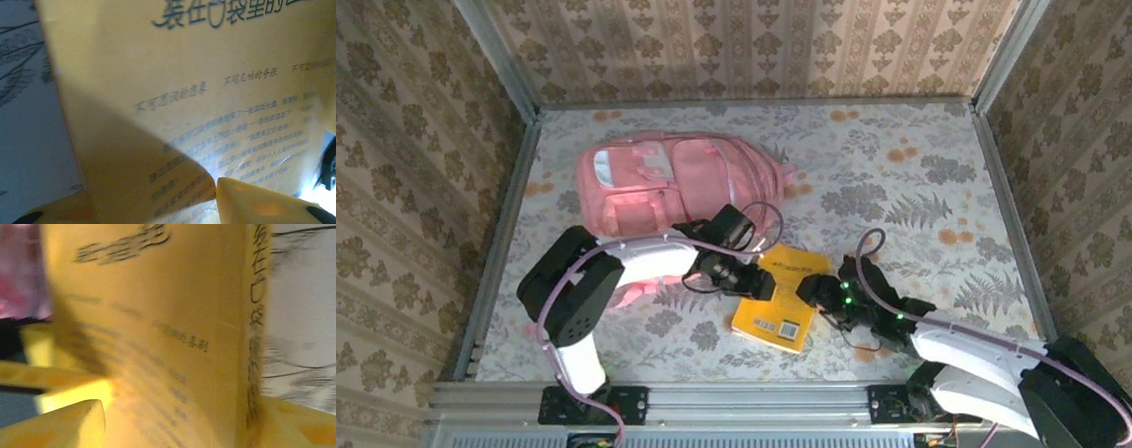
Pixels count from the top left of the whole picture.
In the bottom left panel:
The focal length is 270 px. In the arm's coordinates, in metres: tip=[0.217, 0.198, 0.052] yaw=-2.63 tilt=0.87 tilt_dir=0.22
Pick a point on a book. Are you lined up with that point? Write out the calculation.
Book: pixel (150, 281)
Spot straight below the gripper: (207, 393)
Gap right in the picture ≈ -0.037 m
Gap up in the picture ≈ 0.040 m
Picture right, in the arm's axes = (cos(yaw), sin(yaw)) = (cos(-2.63), sin(-2.63)) = (-0.872, -0.490)
Picture up, in the arm's axes = (-sin(yaw), cos(yaw)) = (0.490, -0.872)
Move = gap right × picture right + gap up × picture up = -0.037 × (-0.872, -0.490) + 0.040 × (0.490, -0.872) = (0.052, -0.017) m
Goal = tip + move = (0.217, 0.198) + (0.052, -0.017) = (0.269, 0.181) m
Distance to move = √(0.052² + (-0.017)²) = 0.055 m
Lined up (within 0.02 m)? 0.055 ≥ 0.02, so no
